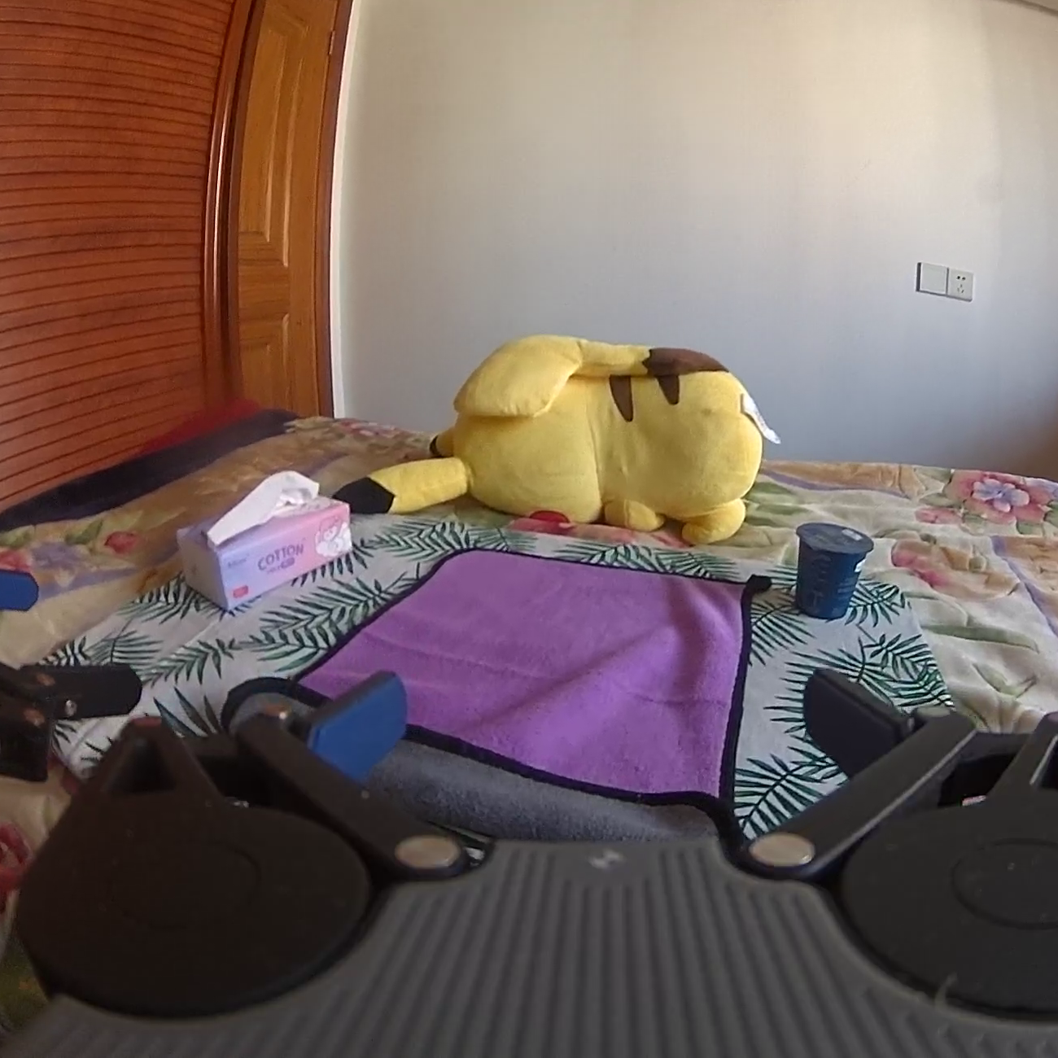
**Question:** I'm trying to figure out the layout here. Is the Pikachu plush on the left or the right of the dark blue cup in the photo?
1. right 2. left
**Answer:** 2.

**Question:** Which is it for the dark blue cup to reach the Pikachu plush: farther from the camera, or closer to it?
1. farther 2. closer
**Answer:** 1.

